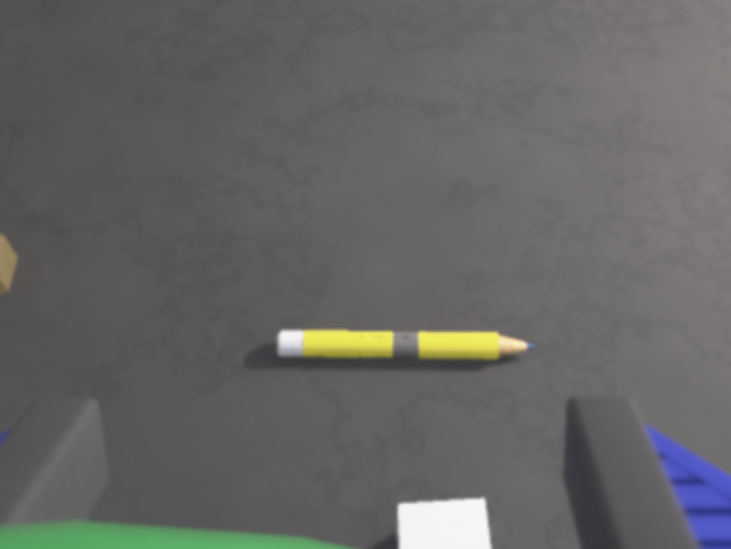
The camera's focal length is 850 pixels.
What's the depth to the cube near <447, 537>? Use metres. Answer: About 0.297 metres from the camera.
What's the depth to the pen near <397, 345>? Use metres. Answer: About 0.361 metres from the camera.
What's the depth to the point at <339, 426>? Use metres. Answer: About 0.352 metres from the camera.
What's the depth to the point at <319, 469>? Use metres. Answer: About 0.343 metres from the camera.
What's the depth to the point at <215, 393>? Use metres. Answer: About 0.362 metres from the camera.
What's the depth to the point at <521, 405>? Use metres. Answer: About 0.355 metres from the camera.
